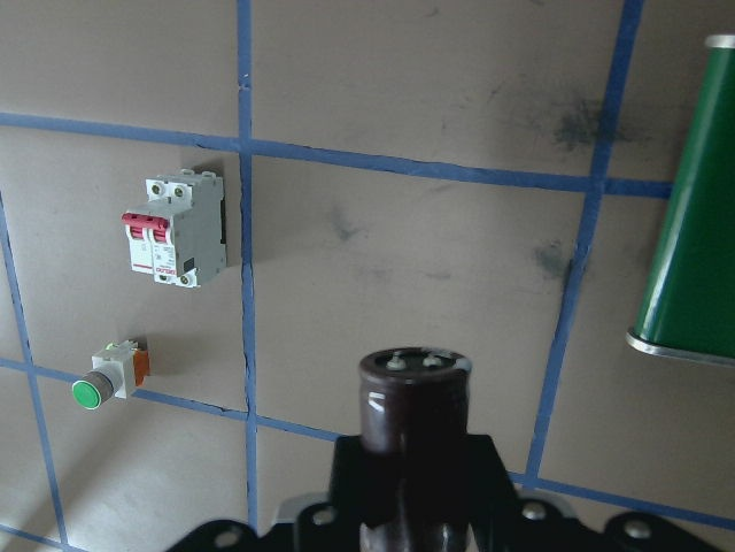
Q1. Estimate depth: point (x=315, y=330). [m] Just the number.
A1. 0.426

Q2. Where in the image can you see the breaker? It may not be in the frame, in which case answer "skip".
A2. (x=175, y=229)

Q3. Distance from point (x=342, y=246) to point (x=242, y=351)? [m] Just the number.
A3. 0.135

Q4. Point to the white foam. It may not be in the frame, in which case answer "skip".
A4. skip

Q5. Estimate the camera's range to the capacitor. [m] Just the number. It may not be in the frame, in which case answer "skip".
A5. 0.133

